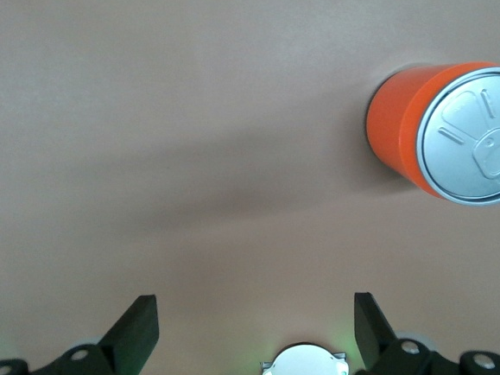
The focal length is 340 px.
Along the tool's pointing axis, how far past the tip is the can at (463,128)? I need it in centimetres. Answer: 23.2 cm.
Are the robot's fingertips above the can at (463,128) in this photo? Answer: No.
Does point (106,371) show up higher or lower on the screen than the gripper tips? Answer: Lower.
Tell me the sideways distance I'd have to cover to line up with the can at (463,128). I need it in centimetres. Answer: Right 22.8 cm.
